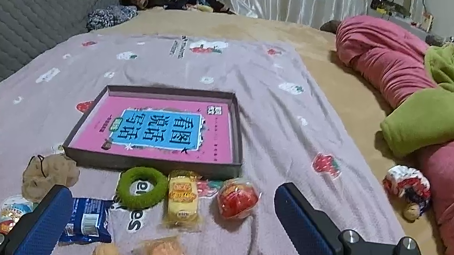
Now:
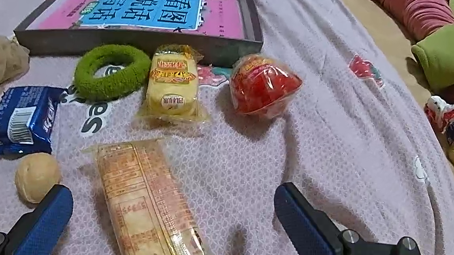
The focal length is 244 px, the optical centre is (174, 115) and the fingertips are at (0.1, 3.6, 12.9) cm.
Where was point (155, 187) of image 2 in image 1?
out of view
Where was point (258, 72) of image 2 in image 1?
[232, 195]
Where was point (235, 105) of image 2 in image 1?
[220, 211]
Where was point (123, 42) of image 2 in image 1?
[148, 165]
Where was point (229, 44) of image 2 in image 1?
[219, 166]
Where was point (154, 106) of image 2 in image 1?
[172, 216]
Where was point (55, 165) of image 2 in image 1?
[117, 250]
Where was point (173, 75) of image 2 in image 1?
[183, 196]
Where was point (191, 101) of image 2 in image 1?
[193, 213]
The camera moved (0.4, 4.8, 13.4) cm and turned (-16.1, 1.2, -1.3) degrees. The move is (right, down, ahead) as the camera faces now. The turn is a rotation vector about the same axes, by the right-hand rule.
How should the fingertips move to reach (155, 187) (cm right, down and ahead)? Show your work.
In image 1: out of view, so can't triangulate
Depth ≈ 12.0 cm
Right of the camera ≈ -1.0 cm
Down from the camera ≈ 3.7 cm
From the fingertips = (right, down, depth) − fingertips = (-1.0, 3.7, 12.0) − (0.1, 3.6, 12.9) = (-1.1, 0.1, -0.9) cm
Between the fingers? yes
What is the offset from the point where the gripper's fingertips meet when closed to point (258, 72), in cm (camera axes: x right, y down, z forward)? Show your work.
In image 1: (232, 195)
Lens distortion: too large to triangulate
Depth ≈ 16.4 cm
Right of the camera ≈ 5.9 cm
Down from the camera ≈ -3.1 cm
From the fingertips = (right, down, depth) − fingertips = (5.9, -3.1, 16.4) − (0.1, 3.6, 12.9) = (5.8, -6.7, 3.5) cm
Between the fingers? no
